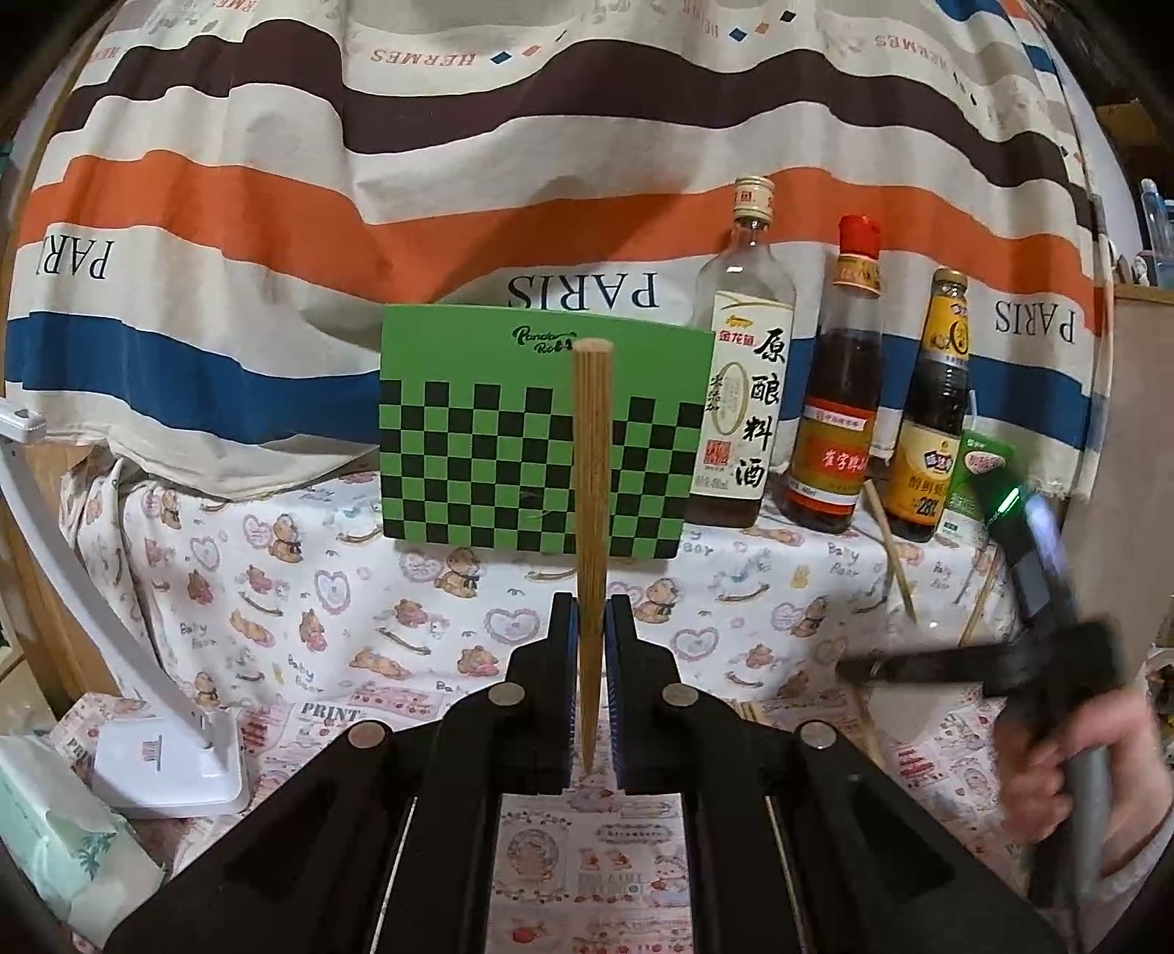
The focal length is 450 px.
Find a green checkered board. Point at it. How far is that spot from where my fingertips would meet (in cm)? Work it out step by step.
Where the fingertips would meet: pixel (583, 607), depth ≈ 13.1 cm
Green checkered board: pixel (475, 405), depth ≈ 22.3 cm
Forward = object depth − fingertip depth = 22.3 − 13.1 = 9.2 cm
Right of the fingertips ≈ -5.6 cm
Down from the fingertips ≈ -7.8 cm
Straight-line distance = √(forward² + right² + down²) = √(9.2² + (-5.6)² + (-7.8)²) = 13.3 cm
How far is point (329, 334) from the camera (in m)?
0.268
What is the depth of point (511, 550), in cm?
25.4
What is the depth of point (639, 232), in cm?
32.7
